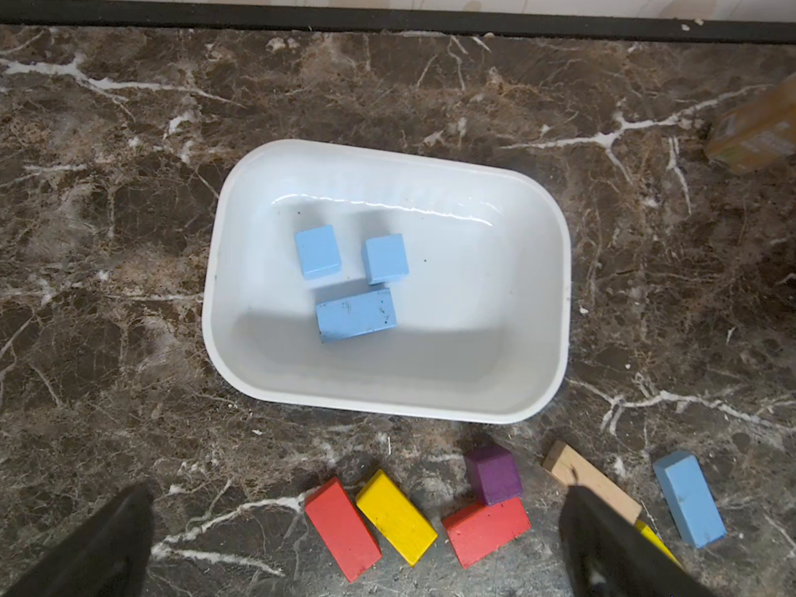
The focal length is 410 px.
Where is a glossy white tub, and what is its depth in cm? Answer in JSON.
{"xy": [484, 305], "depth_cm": 34.1}
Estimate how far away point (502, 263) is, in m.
0.346
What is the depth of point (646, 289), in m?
0.358
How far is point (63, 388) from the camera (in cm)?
30.6
